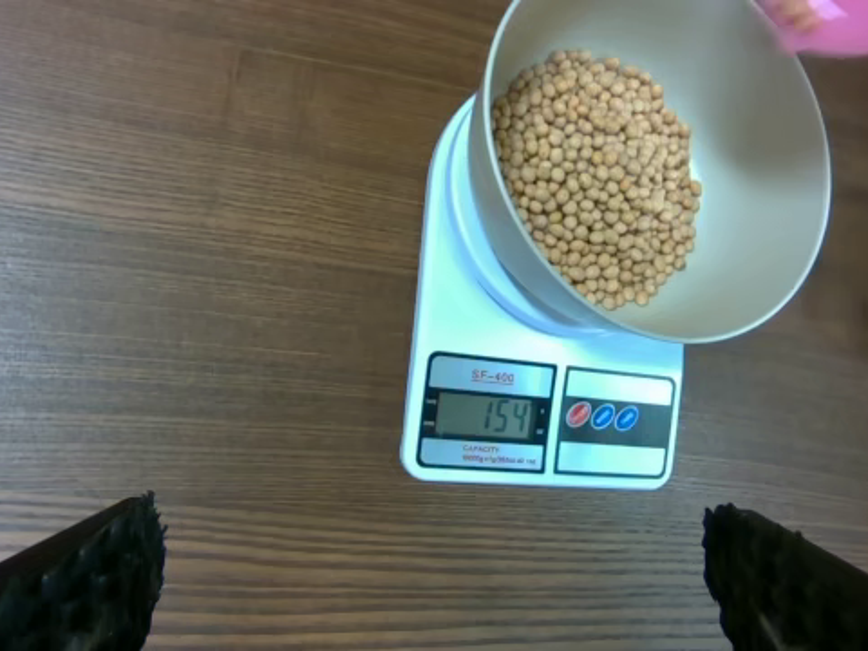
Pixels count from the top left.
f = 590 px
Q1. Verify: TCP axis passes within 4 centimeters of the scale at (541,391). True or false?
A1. false

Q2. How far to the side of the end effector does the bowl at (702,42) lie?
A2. Lining my fingers up with the bowl at (702,42) takes a sideways move of 12.1 centimeters to the right.

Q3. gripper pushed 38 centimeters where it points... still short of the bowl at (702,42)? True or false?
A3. false

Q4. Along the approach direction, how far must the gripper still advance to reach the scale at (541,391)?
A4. To be level with the scale at (541,391), the gripper must still advance 18.1 centimeters.

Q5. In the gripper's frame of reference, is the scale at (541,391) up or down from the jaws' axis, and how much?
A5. In the tool frame, the vertical correction needed to align with the scale at (541,391) is 8.8 centimeters down.

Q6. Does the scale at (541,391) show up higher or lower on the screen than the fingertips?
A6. The scale at (541,391) is higher in the image.

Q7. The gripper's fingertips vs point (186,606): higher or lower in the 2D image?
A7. The gripper's fingertips are higher in the 2D image.

